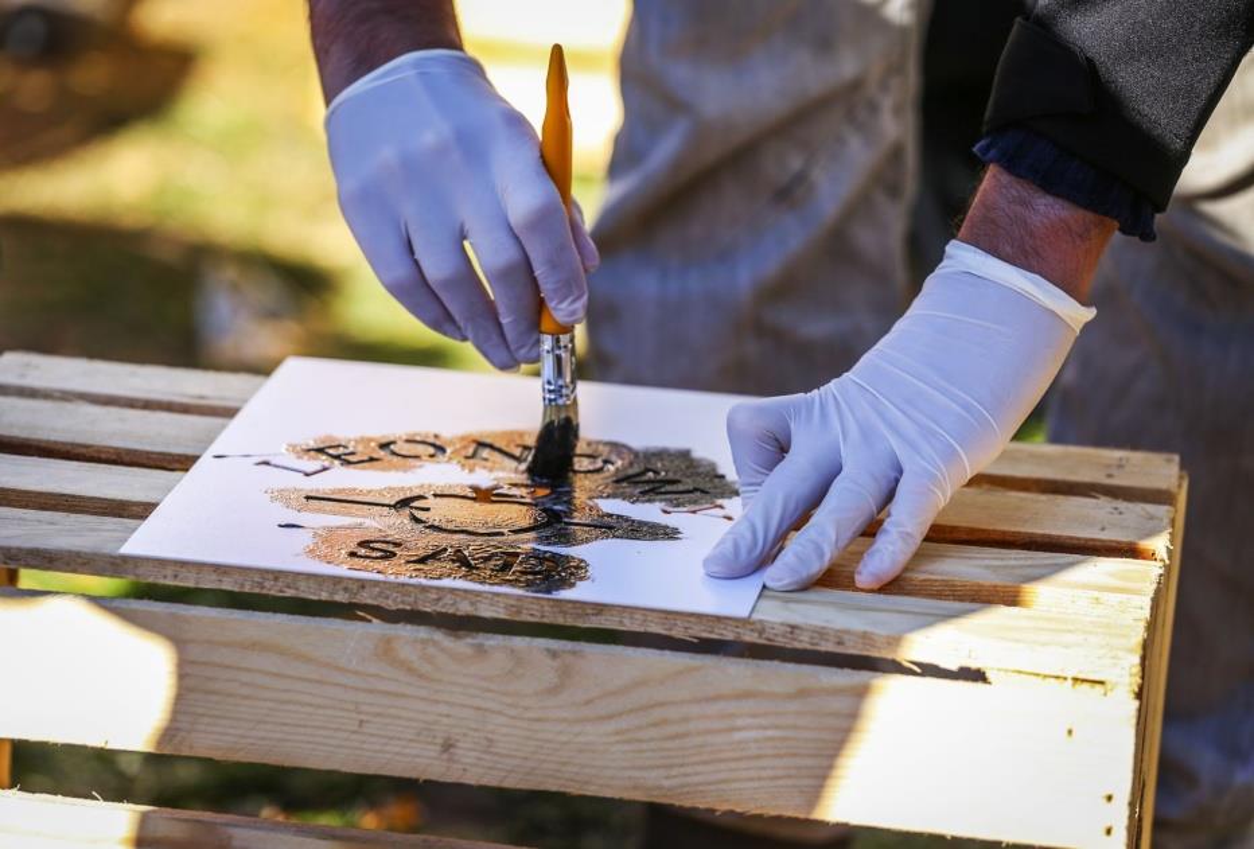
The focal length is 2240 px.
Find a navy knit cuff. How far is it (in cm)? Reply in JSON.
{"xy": [1068, 178], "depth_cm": 102.9}
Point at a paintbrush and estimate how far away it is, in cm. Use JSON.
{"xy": [556, 331], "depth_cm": 107.1}
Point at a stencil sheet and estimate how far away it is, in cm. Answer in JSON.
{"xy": [462, 487], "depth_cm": 106.7}
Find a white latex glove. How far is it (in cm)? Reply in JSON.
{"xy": [896, 424], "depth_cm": 101.2}
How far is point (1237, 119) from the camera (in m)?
1.255
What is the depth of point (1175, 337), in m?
1.321
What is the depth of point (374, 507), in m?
1.040
